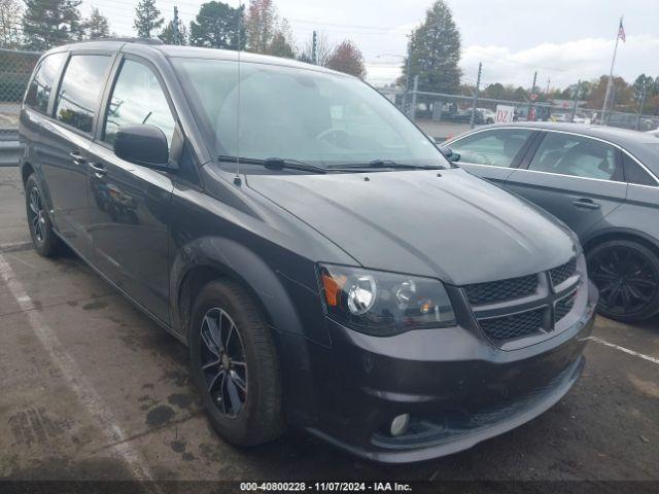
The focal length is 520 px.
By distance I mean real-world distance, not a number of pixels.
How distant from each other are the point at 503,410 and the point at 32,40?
21.3 meters

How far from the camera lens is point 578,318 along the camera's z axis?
250cm

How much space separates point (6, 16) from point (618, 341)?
1979 cm

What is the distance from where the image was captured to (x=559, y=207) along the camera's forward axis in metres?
4.74

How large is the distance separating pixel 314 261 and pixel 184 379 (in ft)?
4.98

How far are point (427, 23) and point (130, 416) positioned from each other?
58.7 meters

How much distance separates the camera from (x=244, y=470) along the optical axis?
2.37 m

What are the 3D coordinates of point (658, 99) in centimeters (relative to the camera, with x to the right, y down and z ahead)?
(2959, -1329, 4688)

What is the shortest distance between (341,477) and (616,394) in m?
1.97

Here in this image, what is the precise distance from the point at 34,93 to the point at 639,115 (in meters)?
20.5

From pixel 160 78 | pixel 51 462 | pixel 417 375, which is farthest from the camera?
pixel 160 78

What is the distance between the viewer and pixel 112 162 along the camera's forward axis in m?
3.23

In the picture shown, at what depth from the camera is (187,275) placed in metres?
2.64

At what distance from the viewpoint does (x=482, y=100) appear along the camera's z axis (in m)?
13.5

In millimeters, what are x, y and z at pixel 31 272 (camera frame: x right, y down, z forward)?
(-2652, 224, 4637)

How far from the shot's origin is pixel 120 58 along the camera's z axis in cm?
343

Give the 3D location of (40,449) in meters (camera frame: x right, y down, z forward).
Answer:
(-1.35, 0.95, 2.44)

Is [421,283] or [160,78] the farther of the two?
[160,78]

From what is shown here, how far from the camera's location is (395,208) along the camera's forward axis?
7.93ft

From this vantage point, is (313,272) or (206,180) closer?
(313,272)

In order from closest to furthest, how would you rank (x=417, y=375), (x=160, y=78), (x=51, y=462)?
(x=417, y=375), (x=51, y=462), (x=160, y=78)

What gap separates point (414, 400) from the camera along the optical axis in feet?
6.41
